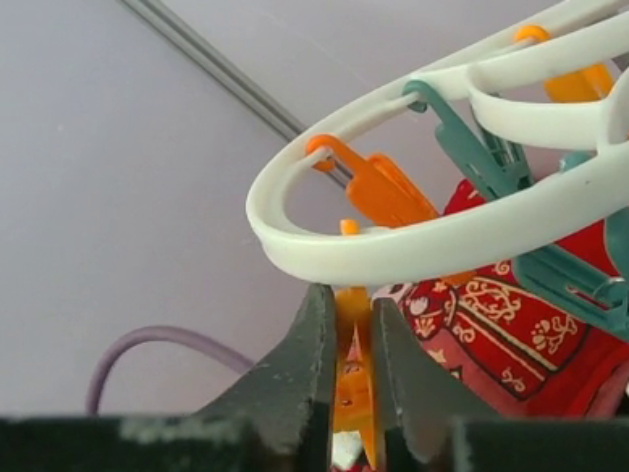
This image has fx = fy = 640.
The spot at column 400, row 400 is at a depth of 3.4 inches.
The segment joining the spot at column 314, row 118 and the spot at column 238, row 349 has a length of 14.9 inches.
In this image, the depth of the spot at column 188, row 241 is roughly 37.8 inches.
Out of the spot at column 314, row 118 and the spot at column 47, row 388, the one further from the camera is the spot at column 314, row 118.
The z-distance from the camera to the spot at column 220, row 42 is 37.3 inches.
